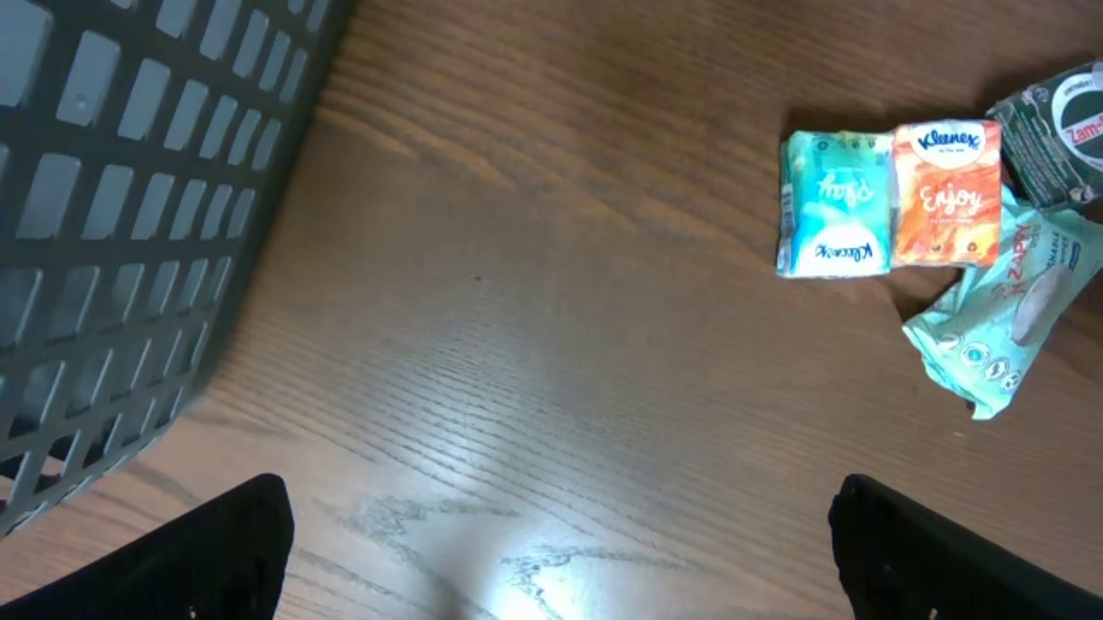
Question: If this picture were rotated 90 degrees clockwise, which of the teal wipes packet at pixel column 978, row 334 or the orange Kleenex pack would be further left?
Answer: The teal wipes packet.

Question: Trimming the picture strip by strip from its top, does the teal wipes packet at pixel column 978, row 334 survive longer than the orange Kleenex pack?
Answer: Yes.

